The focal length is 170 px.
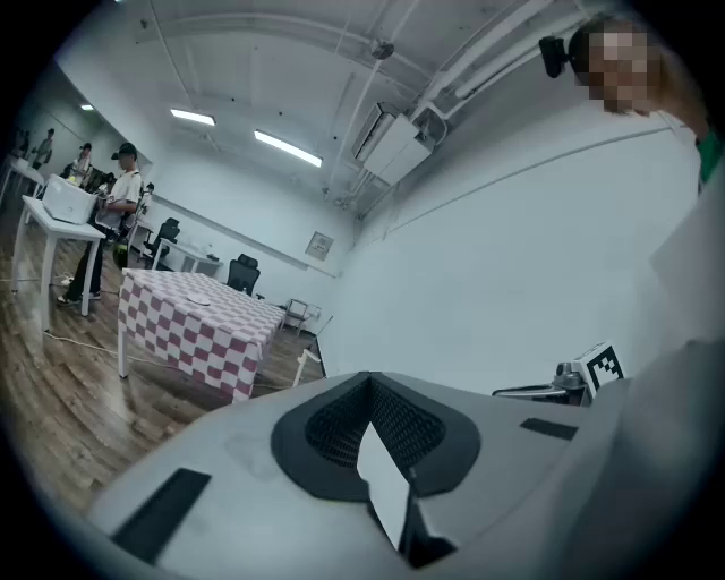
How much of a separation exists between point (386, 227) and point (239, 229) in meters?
2.996

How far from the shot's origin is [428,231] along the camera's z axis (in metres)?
1.366

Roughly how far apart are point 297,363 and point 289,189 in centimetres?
349.0

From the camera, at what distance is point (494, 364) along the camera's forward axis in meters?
0.546

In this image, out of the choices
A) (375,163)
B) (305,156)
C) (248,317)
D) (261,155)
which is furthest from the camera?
(261,155)

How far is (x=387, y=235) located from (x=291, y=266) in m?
2.281

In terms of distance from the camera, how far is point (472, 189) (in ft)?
3.334

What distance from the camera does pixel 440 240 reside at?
1183 millimetres

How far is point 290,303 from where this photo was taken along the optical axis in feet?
11.048

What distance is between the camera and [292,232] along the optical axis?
3408 millimetres

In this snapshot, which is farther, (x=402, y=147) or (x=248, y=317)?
(x=402, y=147)

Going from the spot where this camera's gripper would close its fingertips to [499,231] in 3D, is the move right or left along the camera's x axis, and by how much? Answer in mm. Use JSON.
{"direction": "right", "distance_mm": 678}

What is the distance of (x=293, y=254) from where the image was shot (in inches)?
136.05

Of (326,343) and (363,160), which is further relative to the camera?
(326,343)

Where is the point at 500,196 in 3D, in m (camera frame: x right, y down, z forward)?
(0.780, -0.549, 0.787)

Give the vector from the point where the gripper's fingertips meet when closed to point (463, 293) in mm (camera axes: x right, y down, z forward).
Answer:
(497, -32, 721)

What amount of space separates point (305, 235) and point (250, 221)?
1.198 m

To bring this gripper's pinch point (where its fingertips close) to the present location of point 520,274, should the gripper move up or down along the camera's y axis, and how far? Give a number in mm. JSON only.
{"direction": "up", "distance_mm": 117}

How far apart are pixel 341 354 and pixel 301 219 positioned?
2.970m

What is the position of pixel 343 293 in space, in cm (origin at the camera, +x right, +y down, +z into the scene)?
(-40.5, 7.2, 295.4)

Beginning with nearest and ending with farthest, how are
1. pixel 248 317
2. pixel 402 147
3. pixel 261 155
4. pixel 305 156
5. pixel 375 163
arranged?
pixel 248 317 → pixel 402 147 → pixel 375 163 → pixel 305 156 → pixel 261 155

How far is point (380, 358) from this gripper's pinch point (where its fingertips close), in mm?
1237

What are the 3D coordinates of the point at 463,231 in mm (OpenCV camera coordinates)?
(619, -374, 988)

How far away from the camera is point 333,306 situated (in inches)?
126.47

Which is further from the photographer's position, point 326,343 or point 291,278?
point 291,278

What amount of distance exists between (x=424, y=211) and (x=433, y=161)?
99.7 centimetres

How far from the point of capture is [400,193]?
2.394m
